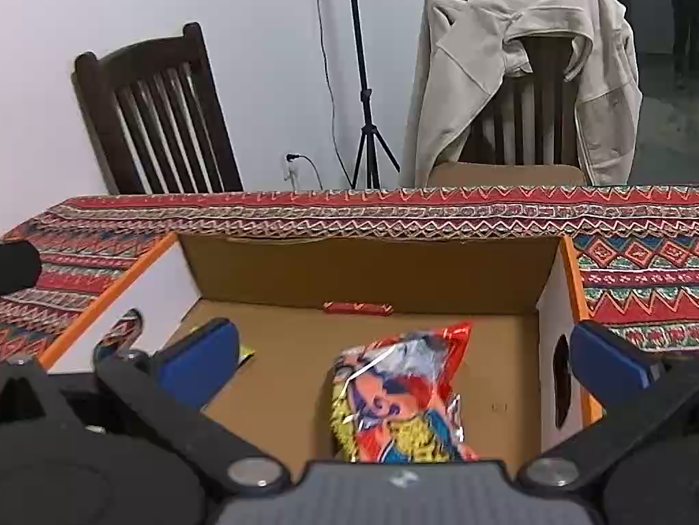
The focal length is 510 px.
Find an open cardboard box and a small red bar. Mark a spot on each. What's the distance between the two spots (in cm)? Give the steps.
Open cardboard box: pixel (363, 263), depth: about 38.2 cm
Small red bar: pixel (357, 308), depth: about 39.8 cm
Gap in the image plane: about 3.8 cm
Depth gap = 39.8 - 38.2 = 1.6 cm
Straight-line distance = sqrt(gap in the image plane^2 + depth gap^2) = sqrt(3.8^2 + 1.6^2) = 4.1 cm
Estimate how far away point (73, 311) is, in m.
0.425
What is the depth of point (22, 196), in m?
0.636
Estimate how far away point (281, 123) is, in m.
1.512
